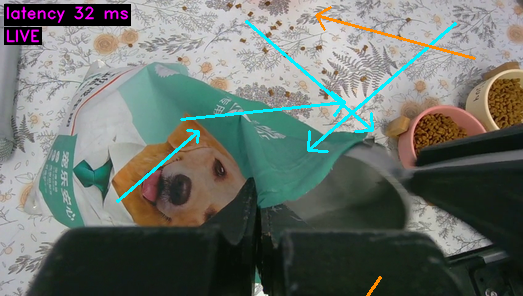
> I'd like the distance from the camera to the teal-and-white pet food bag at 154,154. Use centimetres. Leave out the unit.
20.3
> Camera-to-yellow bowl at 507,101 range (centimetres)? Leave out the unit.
43.1
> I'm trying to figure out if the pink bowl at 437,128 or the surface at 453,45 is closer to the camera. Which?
pink bowl at 437,128
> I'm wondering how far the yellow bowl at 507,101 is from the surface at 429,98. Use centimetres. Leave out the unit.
11.4
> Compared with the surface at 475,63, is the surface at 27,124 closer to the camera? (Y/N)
Y
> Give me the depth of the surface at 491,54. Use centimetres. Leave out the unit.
48.9
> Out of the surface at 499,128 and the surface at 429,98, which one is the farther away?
surface at 429,98
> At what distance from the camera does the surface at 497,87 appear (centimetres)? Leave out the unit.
42.9
